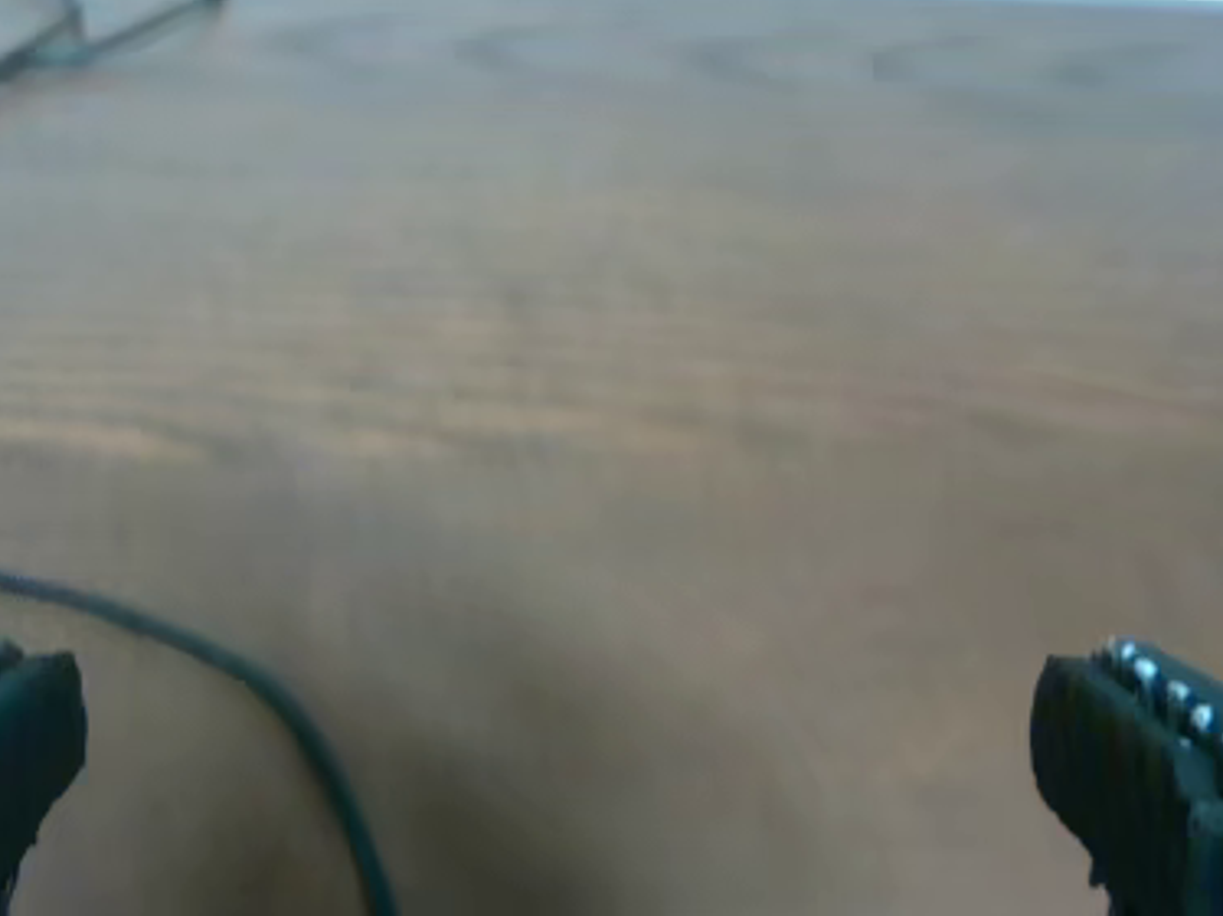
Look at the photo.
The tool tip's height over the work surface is 0.155 m.
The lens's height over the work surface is 0.243 m.
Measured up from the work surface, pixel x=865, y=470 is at 0.000 m.
